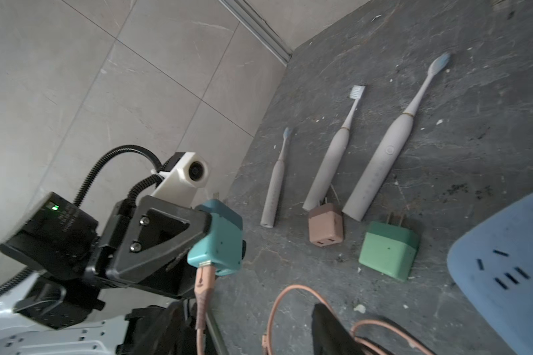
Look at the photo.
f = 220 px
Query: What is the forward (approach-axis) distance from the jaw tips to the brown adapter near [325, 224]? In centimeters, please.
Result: 17.7 cm.
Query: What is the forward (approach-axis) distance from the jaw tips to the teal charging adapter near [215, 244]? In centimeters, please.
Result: 6.3 cm.
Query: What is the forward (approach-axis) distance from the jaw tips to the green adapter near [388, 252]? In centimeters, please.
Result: 10.3 cm.
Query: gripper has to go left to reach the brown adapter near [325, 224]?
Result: No.
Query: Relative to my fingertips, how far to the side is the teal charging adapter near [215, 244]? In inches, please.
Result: Left 1.0 in.
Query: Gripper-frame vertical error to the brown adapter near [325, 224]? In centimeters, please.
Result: Down 8.4 cm.
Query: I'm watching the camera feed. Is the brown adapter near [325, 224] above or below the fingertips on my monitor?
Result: Above.
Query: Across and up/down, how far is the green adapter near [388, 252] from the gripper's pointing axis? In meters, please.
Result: Right 0.131 m; down 0.061 m.
